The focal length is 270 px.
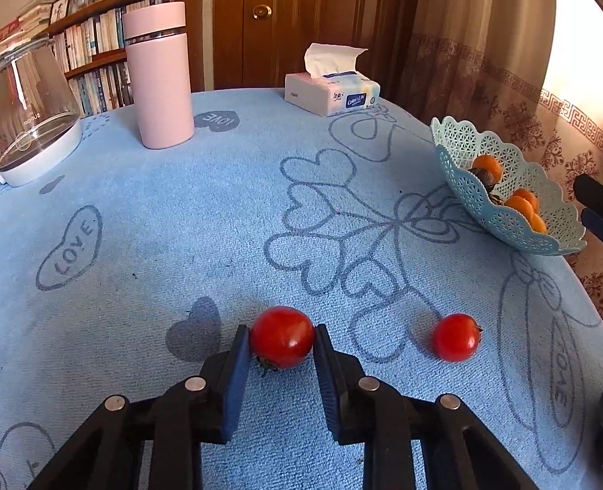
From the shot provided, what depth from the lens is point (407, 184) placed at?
0.812 ft

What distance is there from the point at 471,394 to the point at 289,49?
3.994 ft

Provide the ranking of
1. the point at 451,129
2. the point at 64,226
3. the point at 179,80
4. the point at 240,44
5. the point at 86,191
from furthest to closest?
the point at 240,44 → the point at 451,129 → the point at 179,80 → the point at 86,191 → the point at 64,226

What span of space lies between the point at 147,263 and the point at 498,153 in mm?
416

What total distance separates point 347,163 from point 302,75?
192mm

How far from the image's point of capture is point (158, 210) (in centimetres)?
18.4

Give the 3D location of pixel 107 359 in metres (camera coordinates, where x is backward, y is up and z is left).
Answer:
(-0.105, -0.059, 0.101)

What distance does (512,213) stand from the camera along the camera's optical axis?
0.513ft

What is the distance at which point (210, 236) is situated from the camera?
17.3cm

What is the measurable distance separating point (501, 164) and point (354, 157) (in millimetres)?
221

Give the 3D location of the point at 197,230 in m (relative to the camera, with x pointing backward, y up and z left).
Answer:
(-0.176, 0.011, 0.071)

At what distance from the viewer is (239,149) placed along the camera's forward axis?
0.835ft

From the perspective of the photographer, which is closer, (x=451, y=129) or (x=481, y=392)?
(x=481, y=392)

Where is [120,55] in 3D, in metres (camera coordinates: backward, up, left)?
(-0.662, 0.738, 0.654)

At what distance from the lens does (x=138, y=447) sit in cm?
5.4

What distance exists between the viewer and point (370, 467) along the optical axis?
4.7 cm

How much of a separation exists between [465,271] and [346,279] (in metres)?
0.100

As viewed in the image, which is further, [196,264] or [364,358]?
[196,264]

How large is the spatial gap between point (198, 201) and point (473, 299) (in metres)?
0.215

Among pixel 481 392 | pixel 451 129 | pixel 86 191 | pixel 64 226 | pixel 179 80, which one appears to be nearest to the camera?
pixel 481 392

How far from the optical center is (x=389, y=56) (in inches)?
37.08

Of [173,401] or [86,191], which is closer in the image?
[173,401]

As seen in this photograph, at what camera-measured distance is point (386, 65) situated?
3.203 ft
